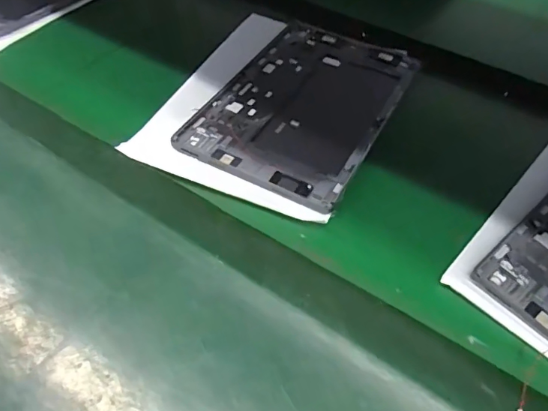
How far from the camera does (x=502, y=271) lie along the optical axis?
1.148 feet

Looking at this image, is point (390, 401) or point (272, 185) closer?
point (390, 401)

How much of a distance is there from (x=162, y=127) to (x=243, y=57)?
14.4 cm

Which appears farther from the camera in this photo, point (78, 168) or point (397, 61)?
point (397, 61)

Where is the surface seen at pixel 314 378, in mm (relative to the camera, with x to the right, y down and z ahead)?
(26, 111, 293)

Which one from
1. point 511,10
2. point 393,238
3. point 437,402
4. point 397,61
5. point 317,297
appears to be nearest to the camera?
point 437,402

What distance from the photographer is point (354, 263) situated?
1.145ft

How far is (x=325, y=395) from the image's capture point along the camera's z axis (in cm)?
28.8

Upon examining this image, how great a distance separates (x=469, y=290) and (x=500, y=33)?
0.617m

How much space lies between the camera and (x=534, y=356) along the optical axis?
0.983 ft

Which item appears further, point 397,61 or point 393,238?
point 397,61

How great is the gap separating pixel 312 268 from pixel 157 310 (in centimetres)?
11.6

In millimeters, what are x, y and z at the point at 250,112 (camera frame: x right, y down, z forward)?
(-24, -95, 464)

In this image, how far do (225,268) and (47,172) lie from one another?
0.190 metres

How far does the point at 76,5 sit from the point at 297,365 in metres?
0.555

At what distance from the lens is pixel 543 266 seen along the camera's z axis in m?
0.352

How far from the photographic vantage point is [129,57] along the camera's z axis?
0.523 m

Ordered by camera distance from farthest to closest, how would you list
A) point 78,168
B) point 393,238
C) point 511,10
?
point 511,10
point 78,168
point 393,238

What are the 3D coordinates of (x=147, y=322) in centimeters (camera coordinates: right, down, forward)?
(-8.7, 8.0, 31.4)

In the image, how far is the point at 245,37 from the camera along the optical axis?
549 mm

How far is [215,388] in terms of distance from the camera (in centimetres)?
29.2

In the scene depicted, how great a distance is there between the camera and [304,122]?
1.503 ft

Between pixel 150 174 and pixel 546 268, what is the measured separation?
0.329 metres
